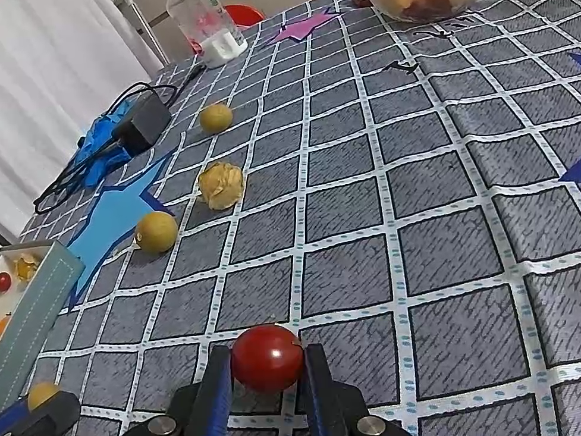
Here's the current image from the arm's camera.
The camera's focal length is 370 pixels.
Of the two ends of the x-interval covering the wrinkled tan-yellow fruit located at (157, 229) and the red cherry tomato located at (266, 360), which, left or right, is set by the red cherry tomato located at (266, 360)? right
In a camera coordinate system whose z axis points into the scene, would the plastic bottle located at (210, 30) sit at a lower z than the yellow fruit located at (217, 116)? no
Is the wrinkled tan-yellow fruit located at (157, 229)'s center x pixel coordinate less than the red cherry tomato located at (266, 360)'s? yes
